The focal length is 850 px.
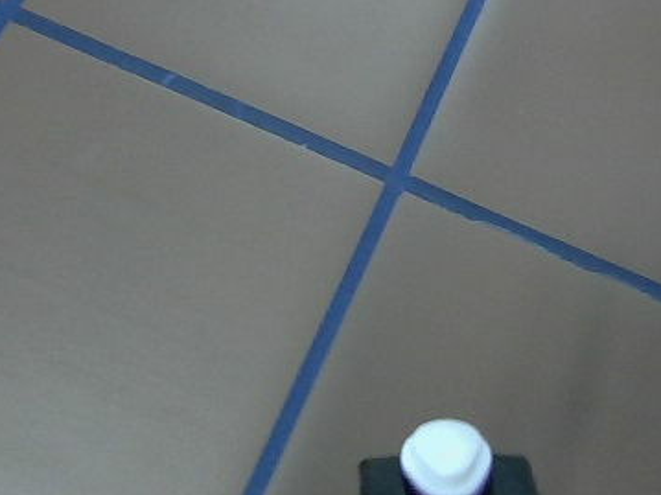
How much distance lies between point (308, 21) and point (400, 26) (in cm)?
5.4

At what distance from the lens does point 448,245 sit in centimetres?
47.1

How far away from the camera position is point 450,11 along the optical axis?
1.647ft

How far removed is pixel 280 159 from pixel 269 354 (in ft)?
0.353

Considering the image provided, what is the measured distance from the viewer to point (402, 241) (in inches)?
18.47

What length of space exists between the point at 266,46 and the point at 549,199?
0.606 feet

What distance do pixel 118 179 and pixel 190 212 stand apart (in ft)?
0.140

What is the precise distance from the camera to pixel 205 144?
0.475 metres

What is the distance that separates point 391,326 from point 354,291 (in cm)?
2.7

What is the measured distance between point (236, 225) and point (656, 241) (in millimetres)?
237

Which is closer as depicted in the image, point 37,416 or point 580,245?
point 37,416

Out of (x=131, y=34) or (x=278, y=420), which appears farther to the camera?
(x=131, y=34)

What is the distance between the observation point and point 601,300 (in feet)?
1.539

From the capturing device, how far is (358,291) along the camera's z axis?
46.2cm

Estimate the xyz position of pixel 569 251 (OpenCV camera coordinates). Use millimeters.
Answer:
(135, 2, 475)

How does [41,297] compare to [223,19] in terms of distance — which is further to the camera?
[223,19]

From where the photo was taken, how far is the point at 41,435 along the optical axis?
1.432 ft

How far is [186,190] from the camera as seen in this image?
46.8 centimetres

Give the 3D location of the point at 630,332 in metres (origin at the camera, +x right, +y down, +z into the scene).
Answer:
(0.166, 0.047, 0.466)

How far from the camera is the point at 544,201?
0.480 meters

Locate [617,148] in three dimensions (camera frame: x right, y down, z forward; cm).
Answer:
(16.8, -5.8, 49.0)
